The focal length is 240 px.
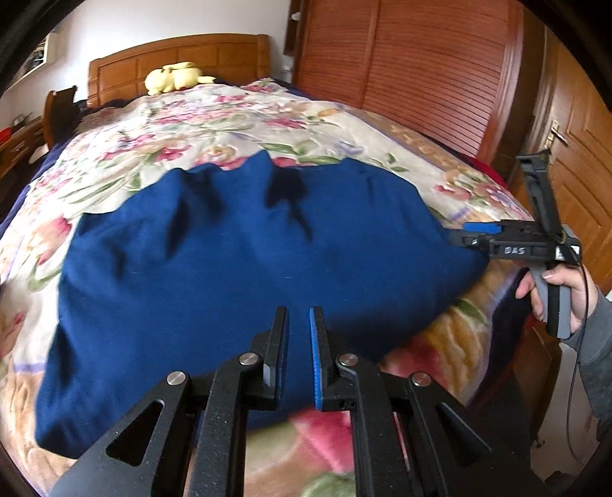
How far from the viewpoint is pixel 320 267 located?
0.208m

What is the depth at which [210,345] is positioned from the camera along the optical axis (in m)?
0.154

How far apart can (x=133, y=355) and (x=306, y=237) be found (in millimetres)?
187

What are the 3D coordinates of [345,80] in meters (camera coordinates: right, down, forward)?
(0.238, -0.944, 1.001)

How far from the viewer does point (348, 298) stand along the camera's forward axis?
184 mm

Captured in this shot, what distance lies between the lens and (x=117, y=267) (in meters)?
0.187

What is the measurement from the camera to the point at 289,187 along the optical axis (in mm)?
295

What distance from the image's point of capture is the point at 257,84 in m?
1.265

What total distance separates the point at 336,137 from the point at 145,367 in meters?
0.657

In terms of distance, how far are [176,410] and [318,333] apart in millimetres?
63

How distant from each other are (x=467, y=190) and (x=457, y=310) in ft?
1.159

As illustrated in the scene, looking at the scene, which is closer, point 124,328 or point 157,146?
point 124,328

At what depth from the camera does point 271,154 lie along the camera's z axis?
1.526 feet

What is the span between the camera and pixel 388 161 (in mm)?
512

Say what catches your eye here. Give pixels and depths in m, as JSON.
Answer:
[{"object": "blue garment", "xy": [244, 268], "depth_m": 0.210}, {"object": "bed", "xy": [290, 126], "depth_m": 0.625}]

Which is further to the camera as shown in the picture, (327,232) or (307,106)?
(307,106)

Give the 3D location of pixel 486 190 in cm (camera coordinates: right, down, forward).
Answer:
(42.6, -15.1, 40.4)

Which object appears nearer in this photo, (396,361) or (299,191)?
(396,361)
